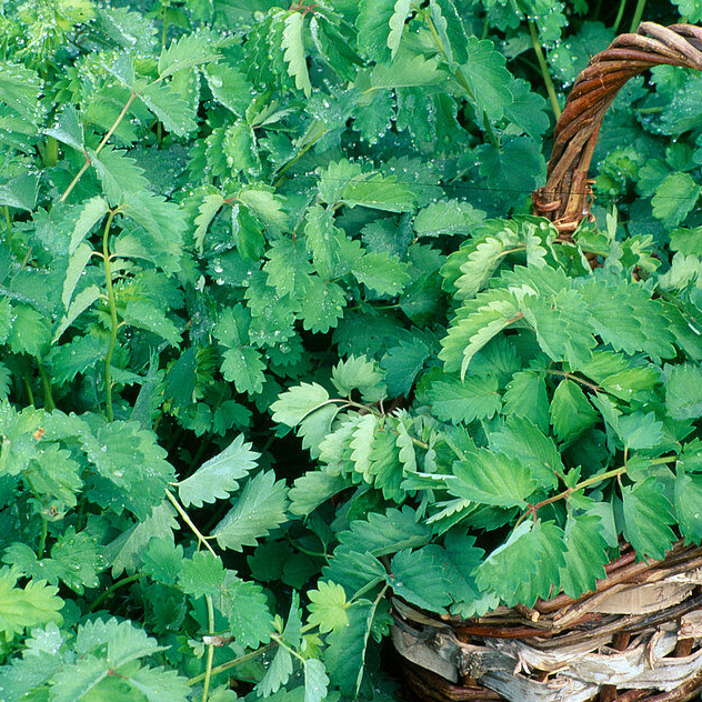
Prompt: Quick check: how far is the surface at [21, 611] from the green leaf at [525, 563]?
Response: 18.0cm

Prompt: Checking: how far is the surface at [592, 444] from the surface at [357, 271]?
Response: 12.7cm

Prompt: Which is the more faraway one, the surface at [357, 271] or the surface at [527, 470]?
Response: The surface at [357, 271]

Prompt: The green leaf at [525, 563]: less than 86cm from camera?
Response: Yes

Prompt: Estimate depth: the surface at [21, 611].
Response: 45.1cm

Prompt: How far does the camera sit from the surface at [592, 444]?
Response: 50.4cm

